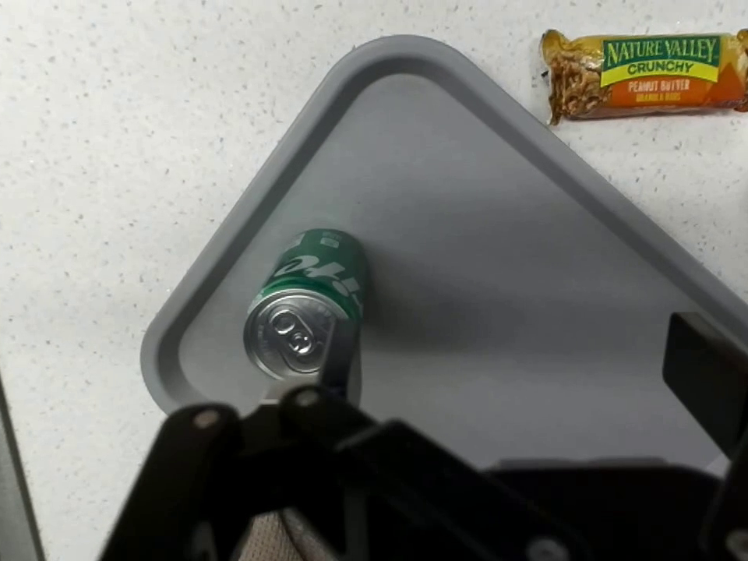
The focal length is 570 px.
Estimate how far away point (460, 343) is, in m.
0.389
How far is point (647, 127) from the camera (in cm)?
34.5
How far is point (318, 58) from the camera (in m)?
0.329
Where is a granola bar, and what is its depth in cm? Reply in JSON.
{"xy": [651, 76], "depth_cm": 31.9}
